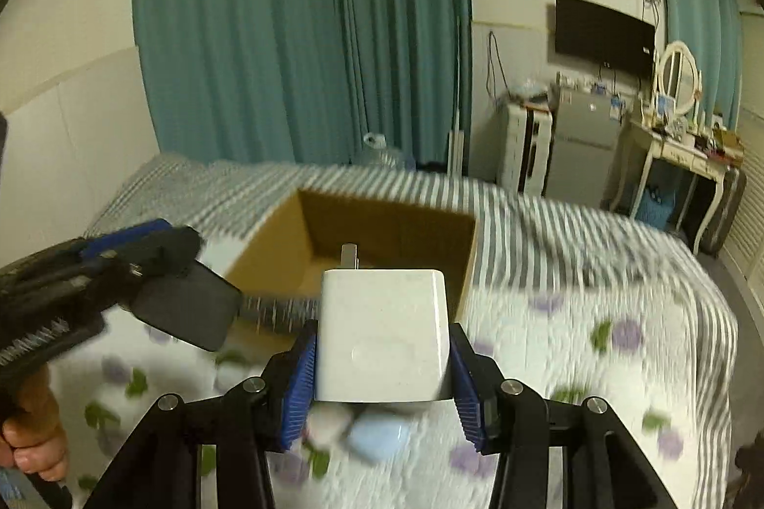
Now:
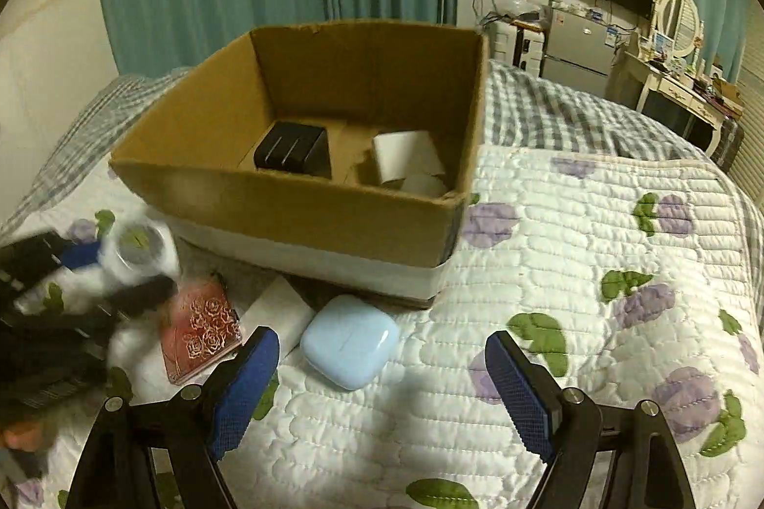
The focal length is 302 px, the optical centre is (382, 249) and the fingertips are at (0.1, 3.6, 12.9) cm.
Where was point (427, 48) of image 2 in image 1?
[435, 221]
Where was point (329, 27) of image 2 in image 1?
[363, 201]
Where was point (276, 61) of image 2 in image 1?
[320, 216]
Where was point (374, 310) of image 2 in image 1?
[393, 415]
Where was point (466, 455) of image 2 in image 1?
[443, 502]
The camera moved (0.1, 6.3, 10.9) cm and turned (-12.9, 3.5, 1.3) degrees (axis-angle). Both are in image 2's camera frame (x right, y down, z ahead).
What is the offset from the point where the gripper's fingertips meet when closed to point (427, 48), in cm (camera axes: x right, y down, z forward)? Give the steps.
In image 1: (435, 221)
Lens distortion: too large to triangulate
Estimated depth ≈ 20.0 cm
Right of the camera ≈ 3.6 cm
Down from the camera ≈ -16.1 cm
From the fingertips = (right, down, depth) - fingertips = (3.6, -16.1, 20.0) - (0.1, 3.6, 12.9) = (3.5, -19.7, 7.1) cm
Between the fingers? no
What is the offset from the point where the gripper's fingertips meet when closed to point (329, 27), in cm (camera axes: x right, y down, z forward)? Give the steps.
In image 1: (363, 201)
Lens distortion: too large to triangulate
Estimated depth ≈ 20.1 cm
Right of the camera ≈ -4.5 cm
Down from the camera ≈ -18.8 cm
From the fingertips = (right, down, depth) - fingertips = (-4.5, -18.8, 20.1) - (0.1, 3.6, 12.9) = (-4.6, -22.4, 7.2) cm
Between the fingers? no
